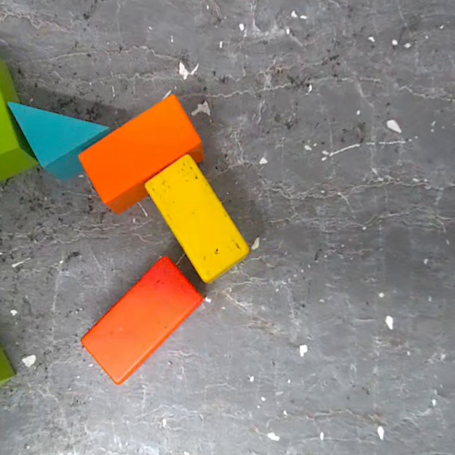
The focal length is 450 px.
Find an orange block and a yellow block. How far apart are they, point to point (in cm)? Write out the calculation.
Orange block: pixel (131, 155), depth ≈ 23.6 cm
Yellow block: pixel (195, 215), depth ≈ 23.4 cm
Gap across the image ≈ 4.4 cm
Depth gap = 23.6 - 23.4 = 0.2 cm
Straight-line distance = √(gap across the image² + depth gap²) = √(4.4² + 0.2²) = 4.4 cm
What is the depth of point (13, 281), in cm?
26.4
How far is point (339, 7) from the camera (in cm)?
26.9
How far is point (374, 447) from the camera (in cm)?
25.0
